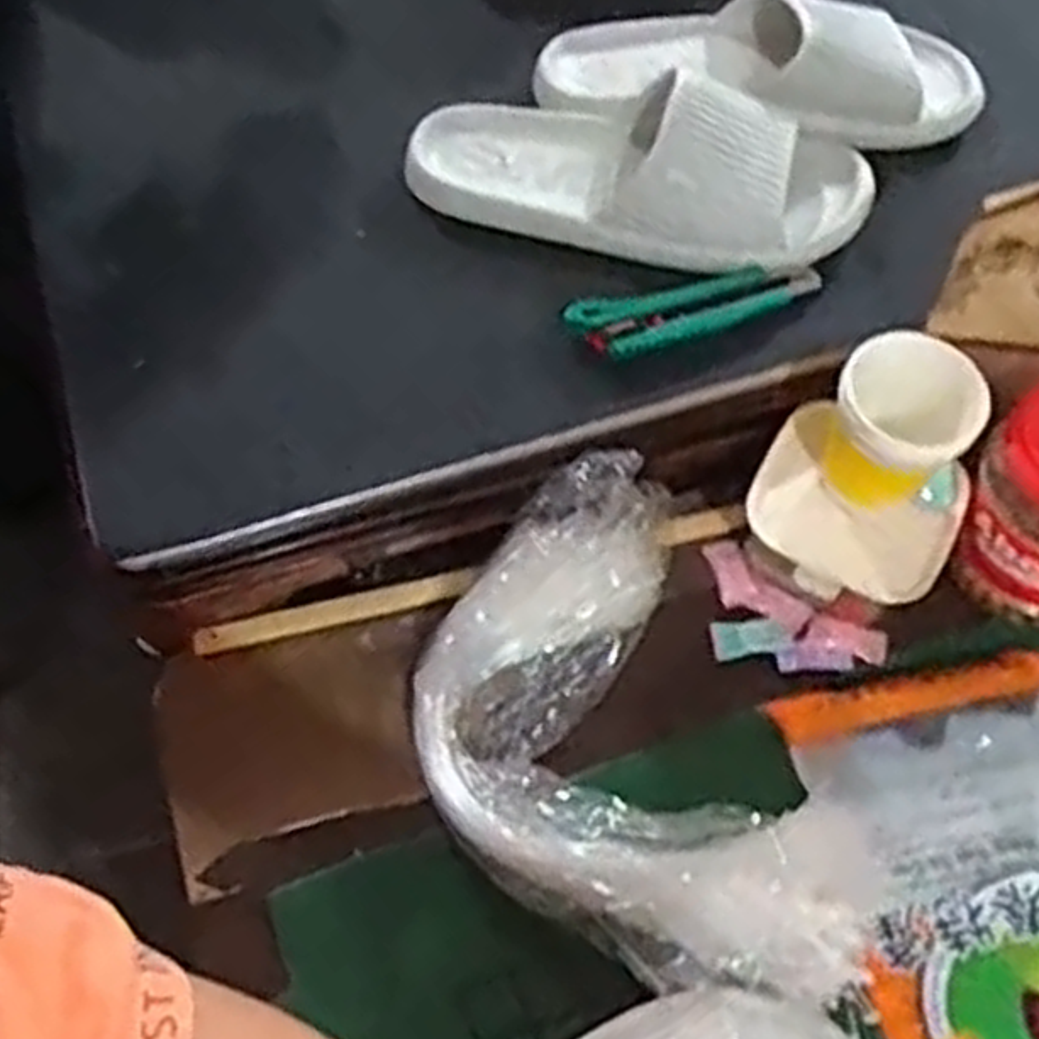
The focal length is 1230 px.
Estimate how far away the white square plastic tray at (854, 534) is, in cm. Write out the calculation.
Endpoints: (758, 467), (948, 557)
True size ≈ 12.3 cm
Size in pixels = √((948 − 758)² + (557 − 467)²) = 210 px
Distance from the camera = focal length × true size / size in pixels = 1230 × 12.3 / 210 = 72.0 cm
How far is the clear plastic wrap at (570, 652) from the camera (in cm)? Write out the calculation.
Endpoints: (538, 490), (843, 998)
True size ≈ 32.5 cm
Size in pixels = √((843 − 538)² + (998 − 490)²) = 593 px
Distance from the camera = focal length × true size / size in pixels = 1230 × 32.5 / 593 = 67.4 cm
